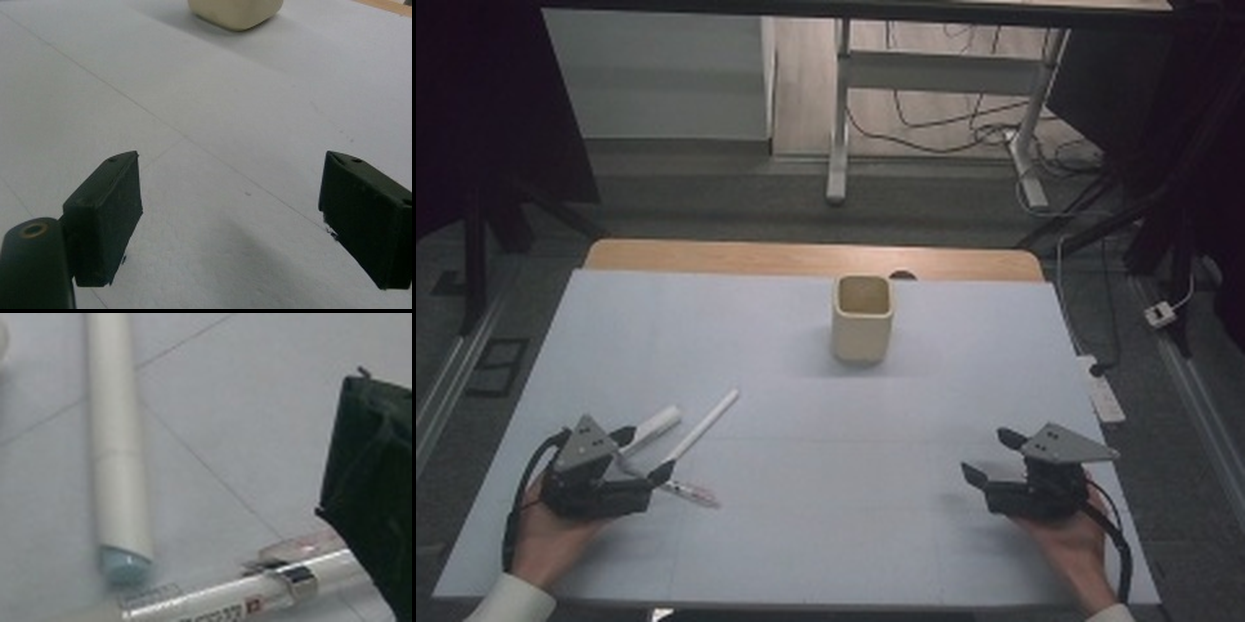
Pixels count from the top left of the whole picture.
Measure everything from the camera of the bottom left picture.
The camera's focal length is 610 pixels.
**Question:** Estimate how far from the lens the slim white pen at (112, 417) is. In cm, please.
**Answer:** 15.4 centimeters.

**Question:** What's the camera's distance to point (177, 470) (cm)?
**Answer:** 15.9 centimeters.

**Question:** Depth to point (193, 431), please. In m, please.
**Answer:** 0.167 meters.

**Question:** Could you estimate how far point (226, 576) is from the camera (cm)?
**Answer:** 13.6 centimeters.

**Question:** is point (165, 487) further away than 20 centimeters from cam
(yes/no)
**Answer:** No.

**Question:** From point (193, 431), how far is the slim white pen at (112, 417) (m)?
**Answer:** 0.024 meters.

